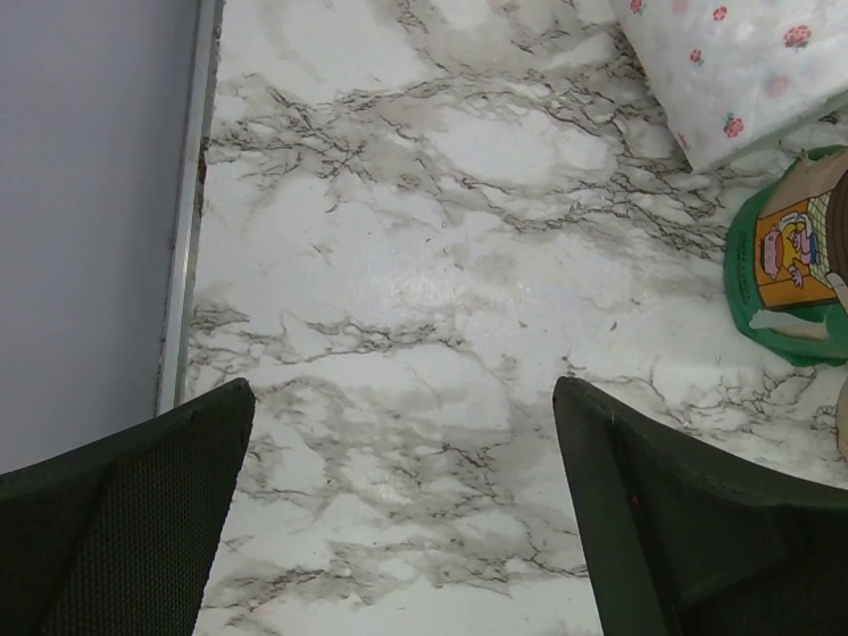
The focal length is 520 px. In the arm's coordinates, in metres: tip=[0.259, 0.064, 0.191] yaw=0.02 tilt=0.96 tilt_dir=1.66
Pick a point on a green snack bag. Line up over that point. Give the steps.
Green snack bag: at (787, 239)
Spot straight below the gripper: (443, 377)
Offset right in the picture ≈ 0.169 m
Offset up in the picture ≈ 0.066 m
Picture right, in the arm's axes = (cos(yaw), sin(yaw)) = (cos(0.02), sin(0.02)) = (1.000, 0.020)
Picture up, in the arm's axes = (-sin(yaw), cos(yaw)) = (-0.020, 1.000)
Move = offset right × picture right + offset up × picture up = 0.169 × (1.000, 0.020) + 0.066 × (-0.020, 1.000) = (0.168, 0.069) m
Goal = tip + move = (0.259, 0.064) + (0.168, 0.069) = (0.427, 0.133) m
Distance to move = √(0.168² + 0.069²) = 0.182 m
Lined up before moving (within 0.02 m)? 0.182 ≥ 0.02, so no
